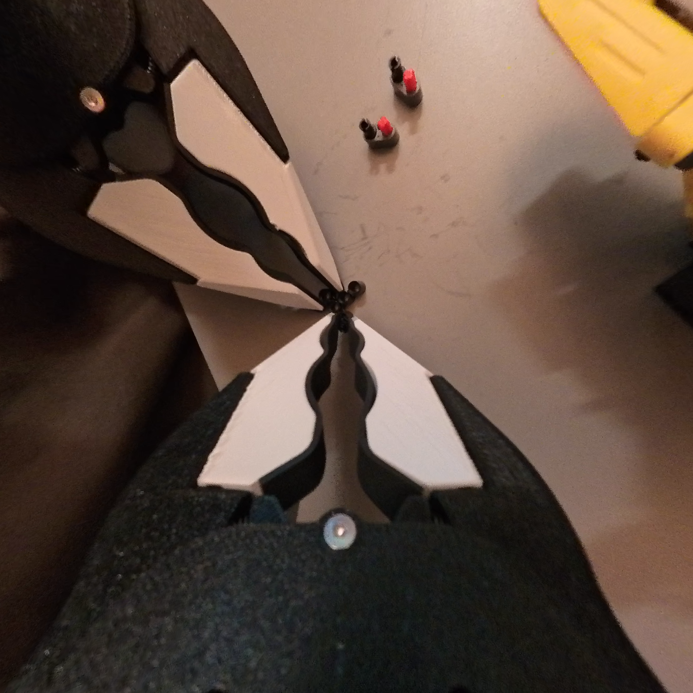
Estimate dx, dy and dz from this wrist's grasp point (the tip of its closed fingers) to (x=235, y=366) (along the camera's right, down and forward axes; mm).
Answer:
(-78, 28, 51)

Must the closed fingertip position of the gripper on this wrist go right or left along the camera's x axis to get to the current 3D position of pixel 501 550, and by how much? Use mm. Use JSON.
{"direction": "right", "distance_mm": 28}

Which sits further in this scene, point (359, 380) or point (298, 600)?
point (359, 380)

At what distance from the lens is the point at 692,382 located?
0.118 meters

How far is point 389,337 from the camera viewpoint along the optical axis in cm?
16.0

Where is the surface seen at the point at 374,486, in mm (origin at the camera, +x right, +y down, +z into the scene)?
(7, 36, 76)

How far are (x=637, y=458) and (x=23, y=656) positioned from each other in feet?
1.024

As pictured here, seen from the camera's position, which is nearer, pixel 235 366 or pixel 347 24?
pixel 347 24

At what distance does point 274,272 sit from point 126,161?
6.9 cm

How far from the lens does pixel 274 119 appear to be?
15.8cm

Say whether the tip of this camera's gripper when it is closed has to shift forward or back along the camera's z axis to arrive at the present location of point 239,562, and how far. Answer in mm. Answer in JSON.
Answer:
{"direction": "back", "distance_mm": 105}

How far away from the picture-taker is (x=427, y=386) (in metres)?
0.091

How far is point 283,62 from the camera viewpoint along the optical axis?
0.151m

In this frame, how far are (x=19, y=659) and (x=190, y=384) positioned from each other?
154 millimetres

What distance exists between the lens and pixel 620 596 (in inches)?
5.64

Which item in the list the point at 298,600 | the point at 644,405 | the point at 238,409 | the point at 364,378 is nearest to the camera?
the point at 298,600

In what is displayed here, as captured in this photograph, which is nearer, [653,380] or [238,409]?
[238,409]

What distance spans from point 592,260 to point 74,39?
19.2 cm

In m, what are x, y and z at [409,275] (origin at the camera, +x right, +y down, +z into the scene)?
(0.032, -0.036, 0.150)

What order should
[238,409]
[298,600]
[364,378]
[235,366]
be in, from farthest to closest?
[235,366], [364,378], [238,409], [298,600]

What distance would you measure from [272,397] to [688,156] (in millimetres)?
126

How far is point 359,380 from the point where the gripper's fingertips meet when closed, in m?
0.049

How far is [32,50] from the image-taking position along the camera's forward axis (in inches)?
3.20

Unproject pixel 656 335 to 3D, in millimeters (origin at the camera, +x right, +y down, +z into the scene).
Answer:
(126, -4, 119)

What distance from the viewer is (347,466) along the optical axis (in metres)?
0.187

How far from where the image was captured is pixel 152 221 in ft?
0.360

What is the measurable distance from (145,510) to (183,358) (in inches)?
7.25
